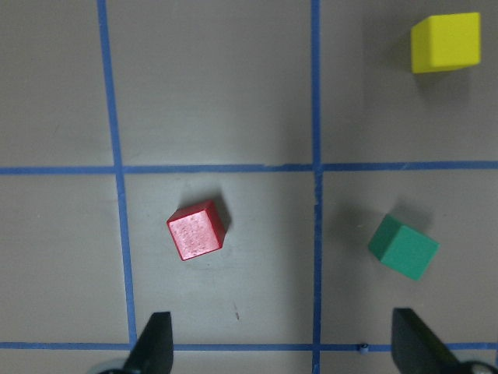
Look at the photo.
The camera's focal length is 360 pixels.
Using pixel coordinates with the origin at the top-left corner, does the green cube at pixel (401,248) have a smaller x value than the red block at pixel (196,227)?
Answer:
No.
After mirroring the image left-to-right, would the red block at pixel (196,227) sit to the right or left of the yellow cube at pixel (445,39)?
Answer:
Right.
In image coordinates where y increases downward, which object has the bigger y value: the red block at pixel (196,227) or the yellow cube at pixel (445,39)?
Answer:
The red block.
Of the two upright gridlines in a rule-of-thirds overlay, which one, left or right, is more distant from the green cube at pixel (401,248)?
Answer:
Left.
